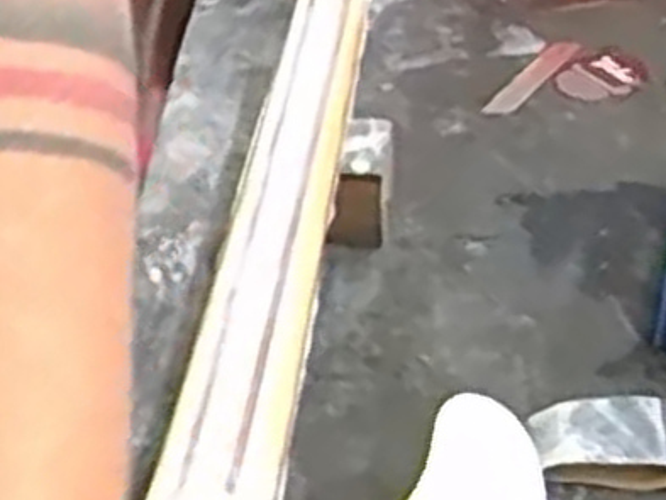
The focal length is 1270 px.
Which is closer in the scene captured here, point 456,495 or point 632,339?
point 456,495

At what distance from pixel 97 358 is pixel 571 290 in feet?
1.537

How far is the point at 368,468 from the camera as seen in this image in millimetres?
601

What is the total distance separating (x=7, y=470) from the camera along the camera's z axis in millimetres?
232

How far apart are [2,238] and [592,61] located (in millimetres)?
665

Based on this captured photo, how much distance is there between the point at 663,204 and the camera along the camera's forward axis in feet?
2.447

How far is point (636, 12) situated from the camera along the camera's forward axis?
907 mm

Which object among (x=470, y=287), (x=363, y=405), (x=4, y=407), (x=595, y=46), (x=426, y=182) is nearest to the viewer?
(x=4, y=407)

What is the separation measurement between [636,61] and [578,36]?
0.053m

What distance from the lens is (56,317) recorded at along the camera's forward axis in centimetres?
25.1

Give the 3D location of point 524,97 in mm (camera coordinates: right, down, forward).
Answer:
(125, -100, 838)

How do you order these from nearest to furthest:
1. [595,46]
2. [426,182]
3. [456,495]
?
[456,495], [426,182], [595,46]

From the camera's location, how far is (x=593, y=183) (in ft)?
2.483

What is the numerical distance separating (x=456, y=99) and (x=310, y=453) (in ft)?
1.019

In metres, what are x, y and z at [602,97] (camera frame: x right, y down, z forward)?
(0.176, -0.099, 0.835)

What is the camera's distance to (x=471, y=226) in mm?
739

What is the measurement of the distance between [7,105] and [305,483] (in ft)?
1.253

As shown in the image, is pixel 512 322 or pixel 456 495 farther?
pixel 512 322

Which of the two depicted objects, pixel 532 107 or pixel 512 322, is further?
pixel 532 107

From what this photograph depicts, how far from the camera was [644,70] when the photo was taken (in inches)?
33.32

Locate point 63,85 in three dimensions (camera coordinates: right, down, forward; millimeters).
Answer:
(-56, -34, 265)

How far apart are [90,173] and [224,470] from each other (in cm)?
28.4

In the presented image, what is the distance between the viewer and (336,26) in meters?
0.772
